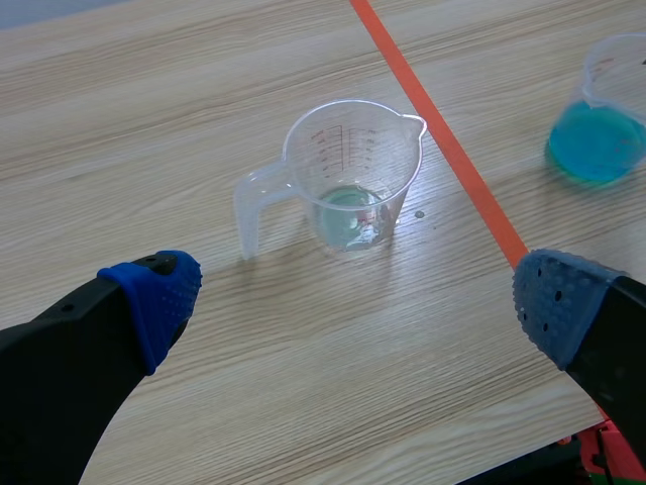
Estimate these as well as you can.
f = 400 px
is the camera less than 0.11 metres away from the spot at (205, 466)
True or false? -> false
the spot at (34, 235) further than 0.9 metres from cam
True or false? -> false
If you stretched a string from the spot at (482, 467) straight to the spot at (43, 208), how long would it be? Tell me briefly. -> Roughly 0.418 metres.
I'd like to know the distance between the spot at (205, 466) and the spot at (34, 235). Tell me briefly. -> Estimated: 0.251 metres.
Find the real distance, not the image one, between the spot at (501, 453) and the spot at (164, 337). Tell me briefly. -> Straight line: 0.257 metres.
